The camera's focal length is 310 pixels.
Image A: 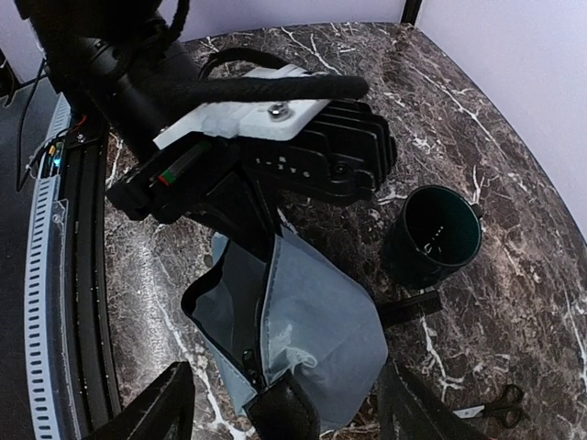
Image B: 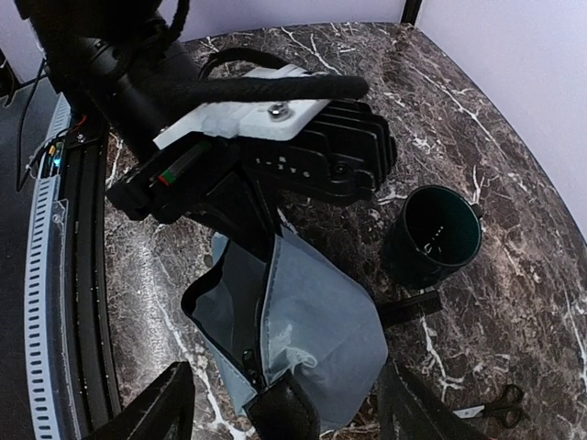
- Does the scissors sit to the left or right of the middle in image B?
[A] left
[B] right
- [B]
